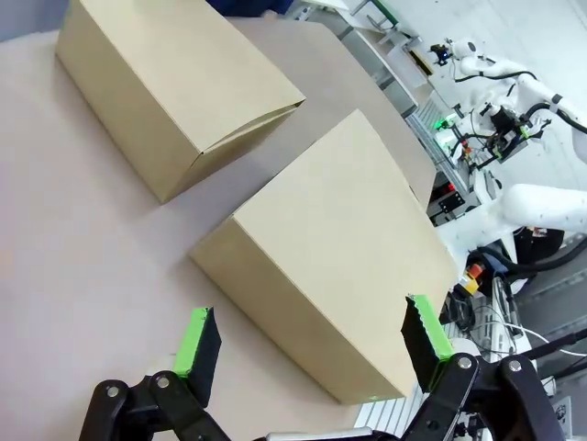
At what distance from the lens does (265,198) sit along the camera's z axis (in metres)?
0.28

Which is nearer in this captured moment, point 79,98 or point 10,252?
point 10,252

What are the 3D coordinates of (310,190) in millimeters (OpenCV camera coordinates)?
(16, -33, 317)

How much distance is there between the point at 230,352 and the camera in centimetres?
29.1

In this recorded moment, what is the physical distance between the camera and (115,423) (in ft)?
0.23

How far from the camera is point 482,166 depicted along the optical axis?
93.14 inches

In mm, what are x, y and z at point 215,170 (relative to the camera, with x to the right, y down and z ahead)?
(-88, -62, 369)

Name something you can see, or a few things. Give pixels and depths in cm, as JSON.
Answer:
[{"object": "box", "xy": [339, 238], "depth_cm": 31.5}]

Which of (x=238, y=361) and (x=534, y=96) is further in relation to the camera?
(x=534, y=96)

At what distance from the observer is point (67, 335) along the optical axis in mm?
202

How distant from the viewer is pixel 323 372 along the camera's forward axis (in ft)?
1.05

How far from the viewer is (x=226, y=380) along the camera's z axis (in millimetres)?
275

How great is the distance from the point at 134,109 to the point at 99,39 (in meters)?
0.08

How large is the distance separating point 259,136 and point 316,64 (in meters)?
0.45

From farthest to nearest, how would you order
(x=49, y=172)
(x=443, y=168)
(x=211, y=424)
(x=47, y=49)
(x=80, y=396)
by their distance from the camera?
(x=443, y=168) > (x=47, y=49) > (x=49, y=172) > (x=80, y=396) > (x=211, y=424)

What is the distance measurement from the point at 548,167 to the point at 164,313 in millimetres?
3620

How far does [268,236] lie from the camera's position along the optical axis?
261mm

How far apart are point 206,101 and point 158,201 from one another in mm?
109
